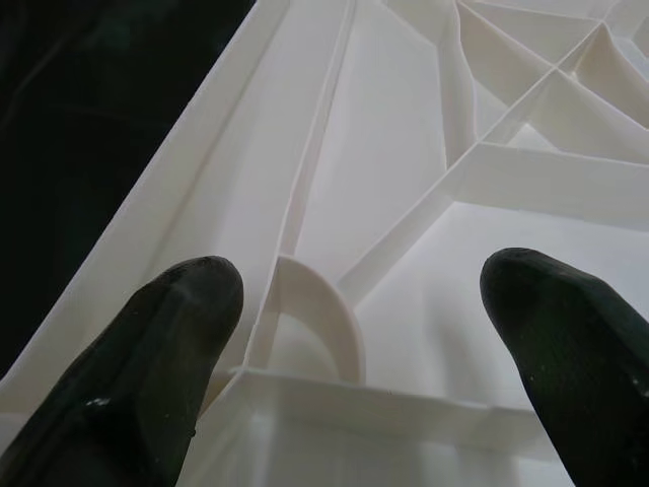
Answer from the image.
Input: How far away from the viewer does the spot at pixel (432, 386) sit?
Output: 13.1 cm
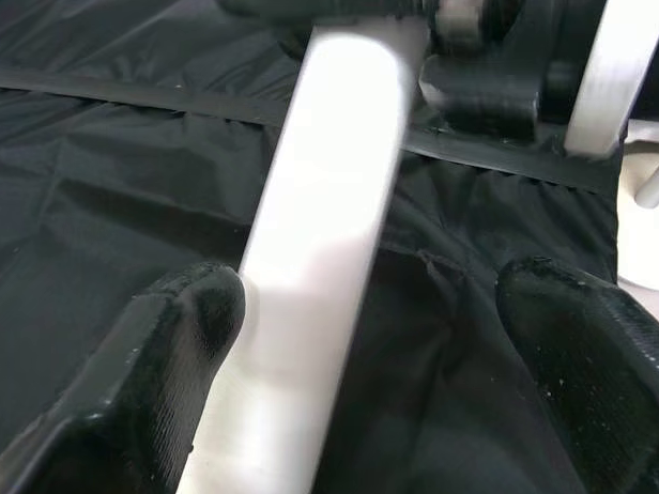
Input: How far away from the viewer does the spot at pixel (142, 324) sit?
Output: 6.6 cm
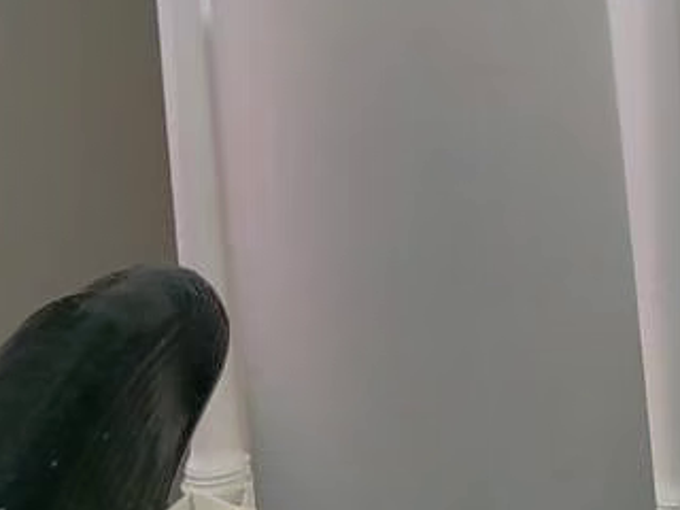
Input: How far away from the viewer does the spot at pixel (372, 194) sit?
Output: 8.7 cm
